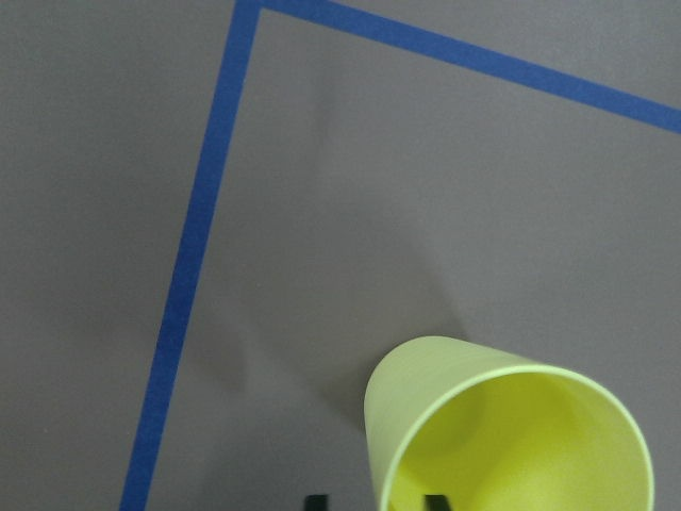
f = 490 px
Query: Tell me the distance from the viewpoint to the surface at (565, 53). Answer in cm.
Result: 21.3 cm.
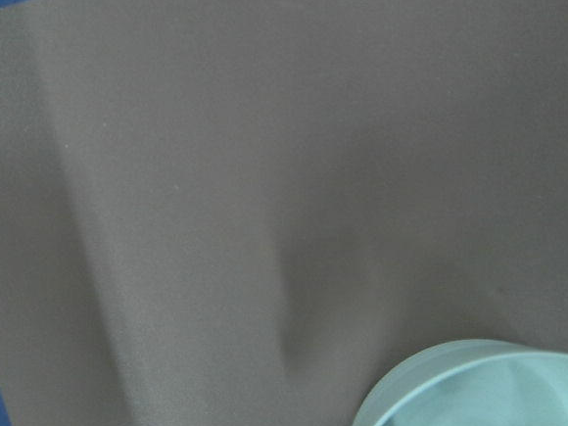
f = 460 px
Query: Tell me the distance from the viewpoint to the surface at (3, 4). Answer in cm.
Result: 16.8 cm.
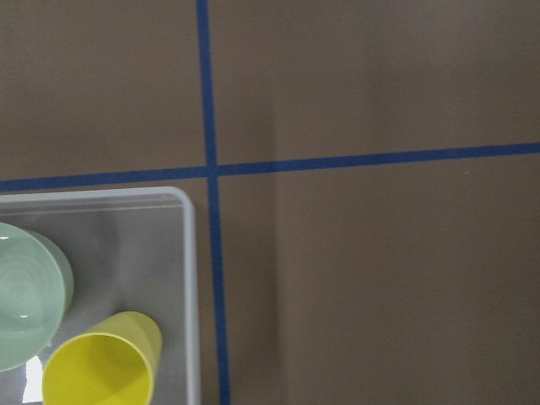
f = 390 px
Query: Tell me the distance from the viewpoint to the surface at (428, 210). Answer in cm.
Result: 36.6 cm.
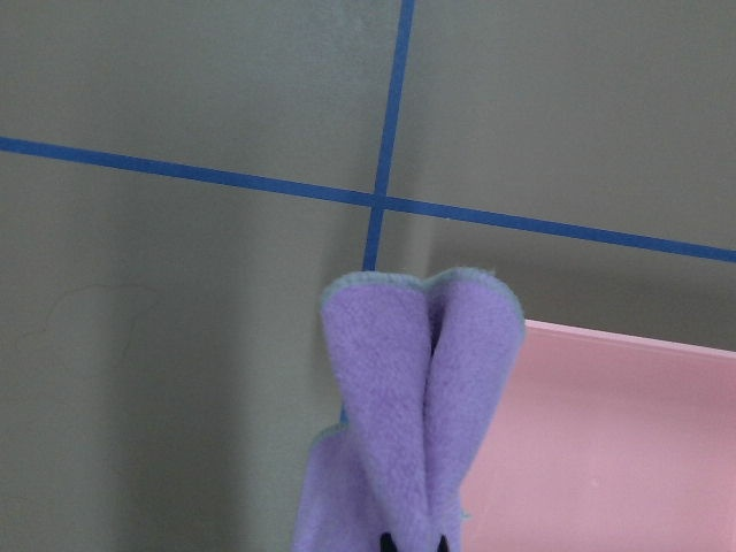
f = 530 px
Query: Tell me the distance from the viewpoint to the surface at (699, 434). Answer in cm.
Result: 42.0 cm.
